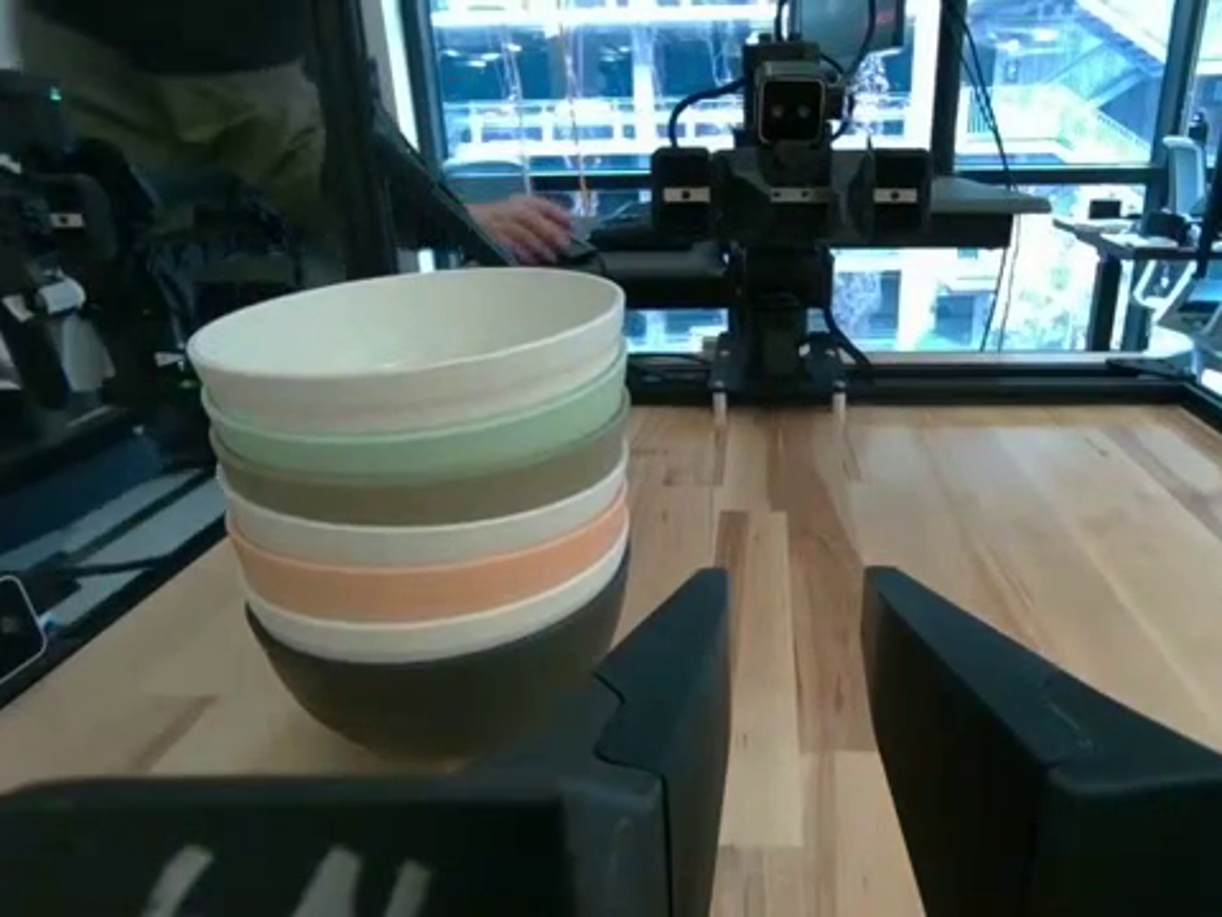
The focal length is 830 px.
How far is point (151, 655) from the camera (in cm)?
41.0
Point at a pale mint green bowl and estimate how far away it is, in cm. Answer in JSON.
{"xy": [495, 444], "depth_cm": 25.9}
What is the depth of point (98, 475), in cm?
150.7
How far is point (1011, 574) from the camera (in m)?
0.477
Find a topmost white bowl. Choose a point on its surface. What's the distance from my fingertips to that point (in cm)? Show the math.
Where the fingertips would meet: at (806, 604), depth ≈ 10.9 cm
Topmost white bowl: at (490, 357), depth ≈ 24.7 cm
Forward = object depth - fingertip depth = 24.7 - 10.9 = 13.8 cm
Right of the fingertips ≈ -8.1 cm
Down from the fingertips ≈ -5.0 cm
Total distance = sqrt(forward^2 + right^2 + down^2) = sqrt(13.8^2 + (-8.1)^2 + (-5.0)^2) = 16.8 cm
